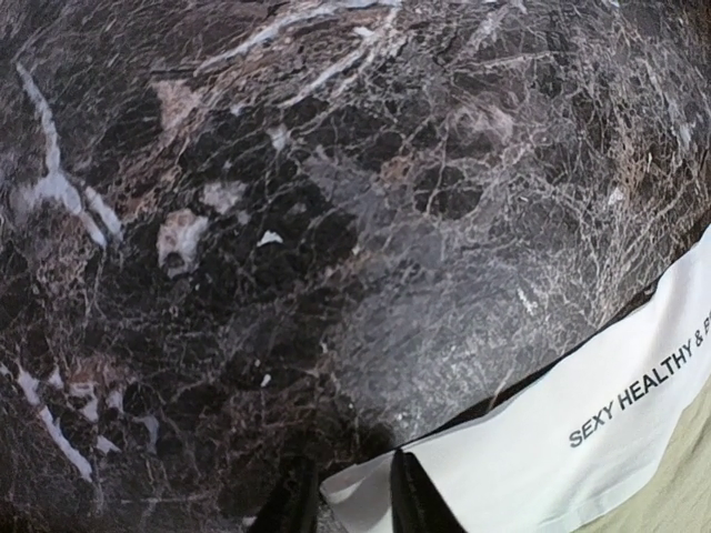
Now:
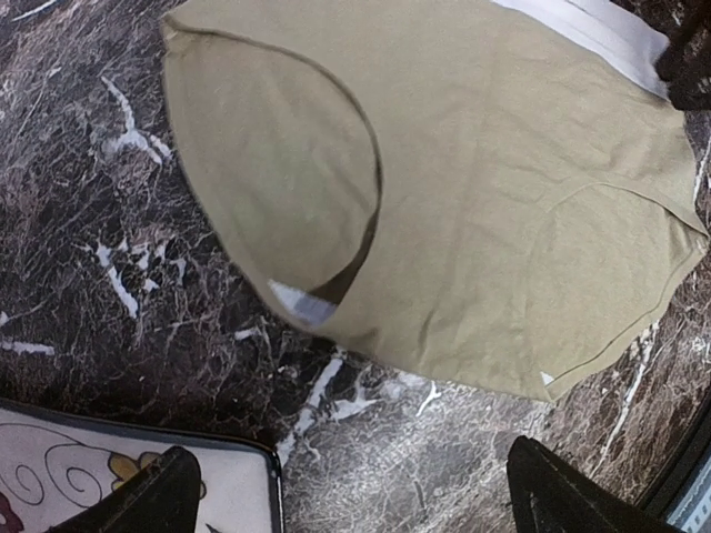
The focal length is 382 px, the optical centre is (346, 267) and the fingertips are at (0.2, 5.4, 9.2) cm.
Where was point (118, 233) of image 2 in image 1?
[45, 358]
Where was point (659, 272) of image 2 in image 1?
out of view
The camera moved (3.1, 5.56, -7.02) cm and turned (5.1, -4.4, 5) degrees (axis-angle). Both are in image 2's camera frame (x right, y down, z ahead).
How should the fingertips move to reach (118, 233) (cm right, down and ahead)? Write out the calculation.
Same point in image 1: (45, 358)
Lens distortion: too large to triangulate
Depth: about 15.5 cm
Right of the camera: about -10.6 cm
Down from the camera: about -1.6 cm
From the fingertips = (right, down, depth) - fingertips = (-10.6, -1.6, 15.5) - (0.2, 5.4, 9.2) = (-10.8, -7.0, 6.3) cm
Between the fingers? no
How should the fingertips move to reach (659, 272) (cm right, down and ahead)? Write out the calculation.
Same point in image 1: out of view, so can't triangulate
Depth: about 17.8 cm
Right of the camera: about 19.1 cm
Down from the camera: about 0.3 cm
From the fingertips = (right, down, depth) - fingertips = (19.1, 0.3, 17.8) - (0.2, 5.4, 9.2) = (18.9, -5.1, 8.6) cm
Between the fingers? no
